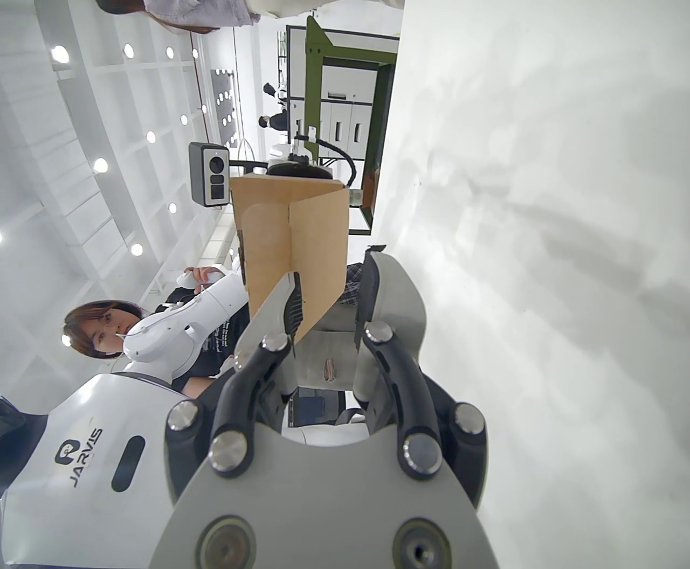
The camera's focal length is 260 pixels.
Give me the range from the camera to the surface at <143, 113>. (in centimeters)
453.4 cm
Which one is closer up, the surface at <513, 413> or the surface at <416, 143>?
the surface at <513, 413>
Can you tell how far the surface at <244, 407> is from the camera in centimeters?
7.0 cm
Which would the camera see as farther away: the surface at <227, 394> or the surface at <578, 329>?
the surface at <578, 329>
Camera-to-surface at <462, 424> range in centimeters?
6.7 cm
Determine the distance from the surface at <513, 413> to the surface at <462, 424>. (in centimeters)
23.7 cm
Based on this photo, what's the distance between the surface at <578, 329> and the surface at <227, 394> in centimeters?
22.9 cm
